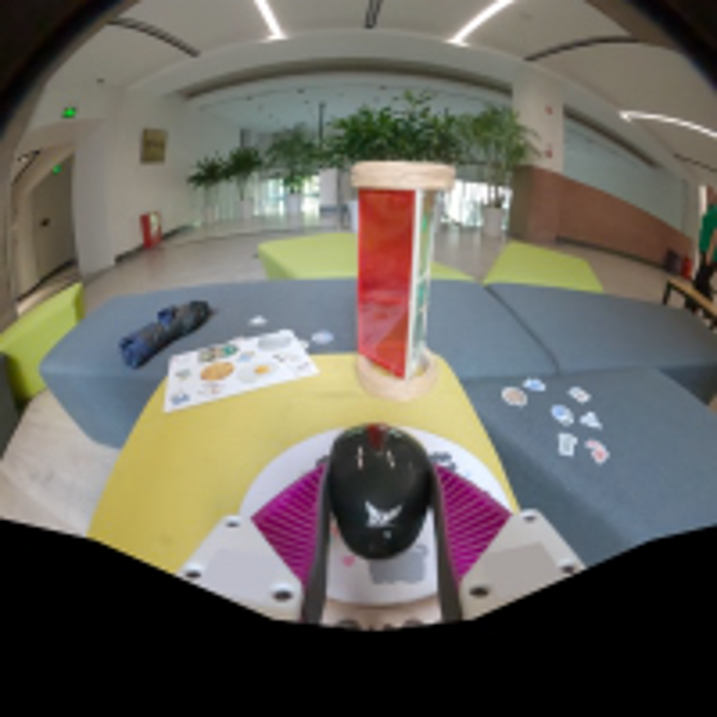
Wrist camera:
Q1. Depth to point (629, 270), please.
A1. 3.09 meters

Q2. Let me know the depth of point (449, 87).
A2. 4.00 meters

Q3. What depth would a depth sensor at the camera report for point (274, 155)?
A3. 5.09 meters

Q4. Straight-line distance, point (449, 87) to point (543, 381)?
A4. 6.38 meters

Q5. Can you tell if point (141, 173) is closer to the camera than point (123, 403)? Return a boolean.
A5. false

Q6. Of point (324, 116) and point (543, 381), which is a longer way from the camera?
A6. point (324, 116)

